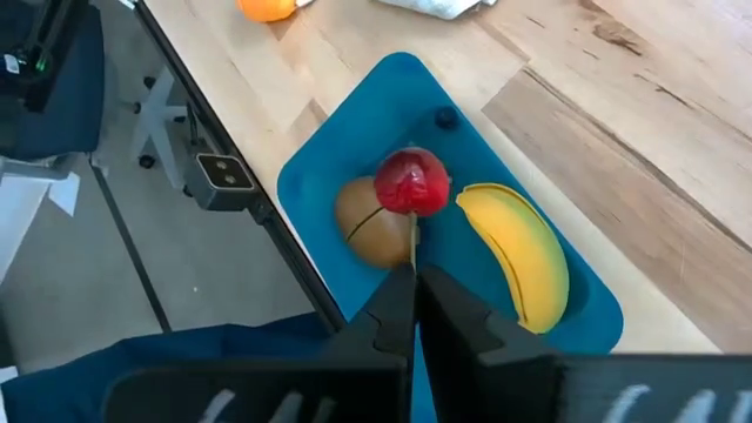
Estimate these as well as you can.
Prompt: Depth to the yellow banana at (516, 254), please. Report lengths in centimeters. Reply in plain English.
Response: The distance from the camera to the yellow banana at (516, 254) is 21.4cm.

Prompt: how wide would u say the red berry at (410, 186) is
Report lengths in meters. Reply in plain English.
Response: The real-world width of the red berry at (410, 186) is close to 0.024m.

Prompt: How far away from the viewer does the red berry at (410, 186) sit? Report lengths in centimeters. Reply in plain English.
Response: Measured from the camera, the red berry at (410, 186) is 11.6cm away.

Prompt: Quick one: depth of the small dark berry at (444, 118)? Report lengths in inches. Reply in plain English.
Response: Along the camera's viewing axis, the small dark berry at (444, 118) is 10.4in out.

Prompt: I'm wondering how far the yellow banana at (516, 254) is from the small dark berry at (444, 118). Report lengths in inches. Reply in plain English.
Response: Measured in 3D, the distance from the small dark berry at (444, 118) to the yellow banana at (516, 254) is 4.2in.

